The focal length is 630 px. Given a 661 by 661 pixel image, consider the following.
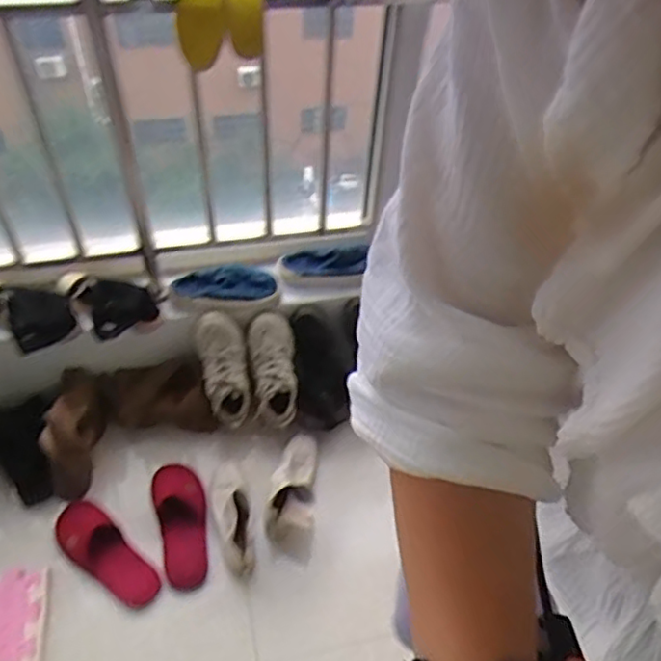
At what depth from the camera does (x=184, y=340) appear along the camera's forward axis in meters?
1.59

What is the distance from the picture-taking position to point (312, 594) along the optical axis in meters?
1.31

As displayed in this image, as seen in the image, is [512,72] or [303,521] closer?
[512,72]

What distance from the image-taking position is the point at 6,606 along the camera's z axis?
1237mm

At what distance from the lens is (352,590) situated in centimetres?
131.7

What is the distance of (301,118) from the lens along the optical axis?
125.9 centimetres

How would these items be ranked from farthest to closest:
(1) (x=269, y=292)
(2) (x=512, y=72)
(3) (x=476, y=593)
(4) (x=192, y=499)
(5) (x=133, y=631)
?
(1) (x=269, y=292)
(4) (x=192, y=499)
(5) (x=133, y=631)
(3) (x=476, y=593)
(2) (x=512, y=72)

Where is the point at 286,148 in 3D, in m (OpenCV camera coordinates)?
(-0.092, -0.380, 1.312)

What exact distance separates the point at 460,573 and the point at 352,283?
131.2 centimetres

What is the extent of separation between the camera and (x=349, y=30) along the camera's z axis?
3.907 ft

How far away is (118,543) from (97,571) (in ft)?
0.22

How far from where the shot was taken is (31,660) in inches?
46.50

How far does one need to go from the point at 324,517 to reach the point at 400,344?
117.4cm

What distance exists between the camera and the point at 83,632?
123.2cm

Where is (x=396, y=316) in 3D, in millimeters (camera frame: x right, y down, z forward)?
(34, -7, 322)

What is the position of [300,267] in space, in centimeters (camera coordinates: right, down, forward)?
(-7.7, -16.0, 158.8)

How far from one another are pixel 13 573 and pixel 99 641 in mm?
253

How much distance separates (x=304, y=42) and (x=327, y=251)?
1.850ft

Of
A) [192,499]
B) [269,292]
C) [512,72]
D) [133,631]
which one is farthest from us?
[269,292]

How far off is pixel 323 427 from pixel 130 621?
22.96 inches

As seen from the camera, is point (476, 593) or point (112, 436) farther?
point (112, 436)

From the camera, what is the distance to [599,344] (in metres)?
0.27
